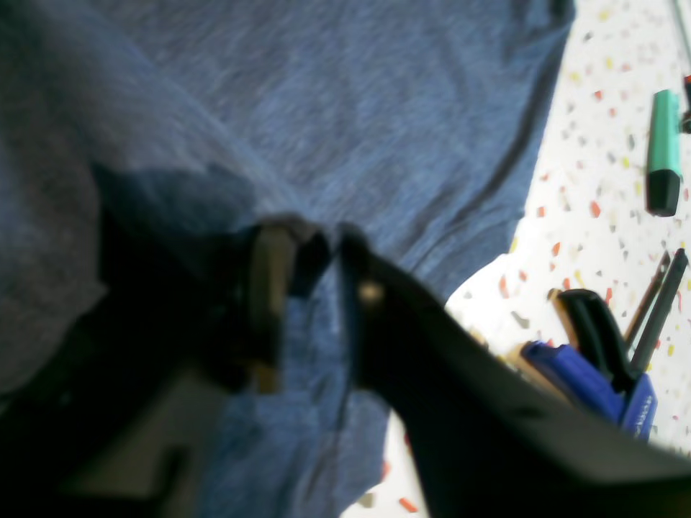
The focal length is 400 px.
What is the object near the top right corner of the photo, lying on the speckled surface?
A green marker with a black cap
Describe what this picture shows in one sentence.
A blurry dark gripper is over a crumpled blue-grey cloth on a white speckled surface, with a few tools and pens off to the right.
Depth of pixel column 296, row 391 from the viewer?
Its depth is about 0.154 metres.
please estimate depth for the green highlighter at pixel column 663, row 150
0.358 metres or so.
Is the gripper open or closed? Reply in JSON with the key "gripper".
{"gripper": "open"}
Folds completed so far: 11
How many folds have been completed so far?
11 folds
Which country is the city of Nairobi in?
Kenya
